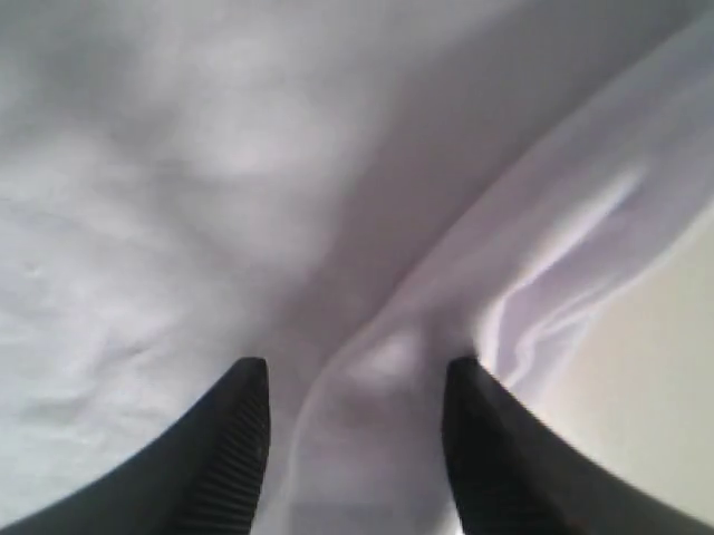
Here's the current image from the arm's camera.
Query: Range to the spot at pixel (52,349) in m? Answer in a sentence.
Result: From the lens, the spot at pixel (52,349) is about 0.140 m away.
Query: I need to know which of the spot at pixel (633,497) and the spot at pixel (210,93) is farther from the camera. Answer in a sentence.
Result: Comparing how far the spot at pixel (633,497) and the spot at pixel (210,93) are from the camera, the farther is the spot at pixel (210,93).
Query: What's the camera depth reading for the spot at pixel (582,126) in m? Answer in a sentence.
Result: The estimated depth of the spot at pixel (582,126) from the camera is 0.129 m.
Query: Find the distance between the spot at pixel (71,208) and the camera. Measure in m. Answer in a sentence.
Result: Judging by eye, the spot at pixel (71,208) is 0.126 m from the camera.
Query: How far from the spot at pixel (509,276) is the spot at pixel (282,41) in m? Answer in a sentence.
Result: Measured in 3D, the distance from the spot at pixel (282,41) to the spot at pixel (509,276) is 0.075 m.
Query: At what distance from the camera does the spot at pixel (282,41) appear in m? Answer in a sentence.
Result: Seen from the camera, the spot at pixel (282,41) lies at a depth of 0.116 m.
Query: I want to know how far the spot at pixel (509,276) is from the camera. Measure in m. Answer in a sentence.
Result: From the lens, the spot at pixel (509,276) is about 0.133 m away.
Query: Estimate the real-world distance between the spot at pixel (210,93) and the spot at pixel (582,126). Measure in m. Answer in a sentence.
Result: The vector from the spot at pixel (210,93) to the spot at pixel (582,126) has a length of 0.085 m.
